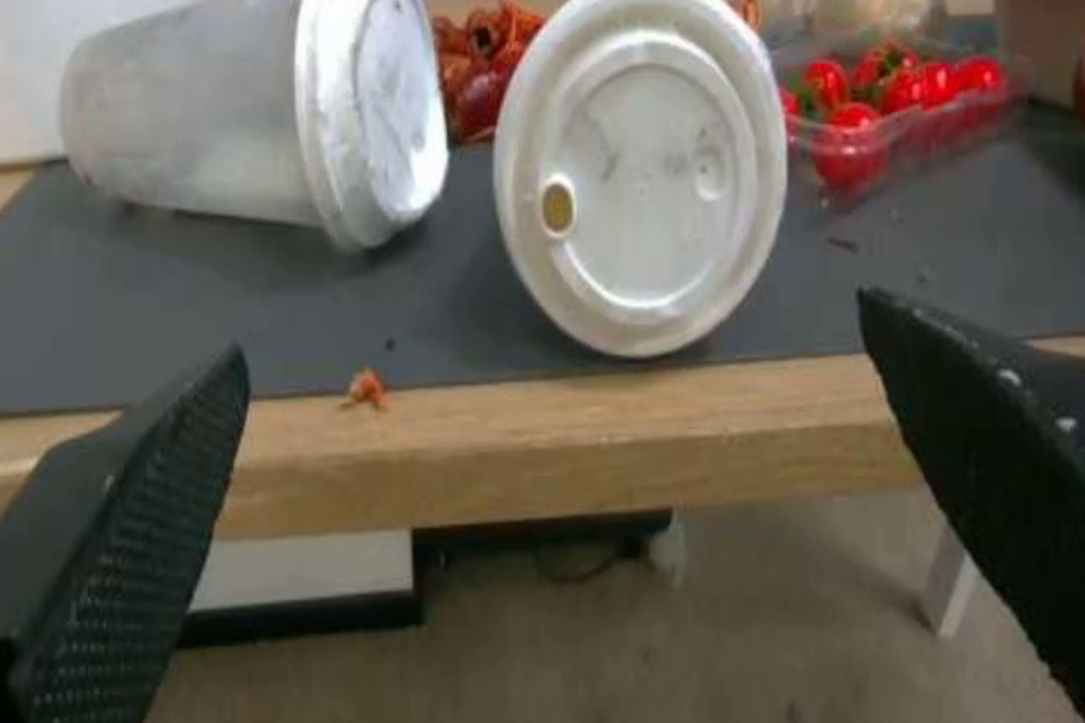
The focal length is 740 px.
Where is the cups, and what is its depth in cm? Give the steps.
Position in the image: (641, 165)
Edge pixels: (493, 165), (787, 165)
Size in the image = 787 - 493 = 294 px
Actual size ~ 8.8 cm
Depth = focal length * actual size / size in the image = 740 * 8.8 / 294 = 22.1 cm
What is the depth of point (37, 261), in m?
0.30
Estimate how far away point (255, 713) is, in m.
1.04
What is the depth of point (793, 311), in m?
0.27
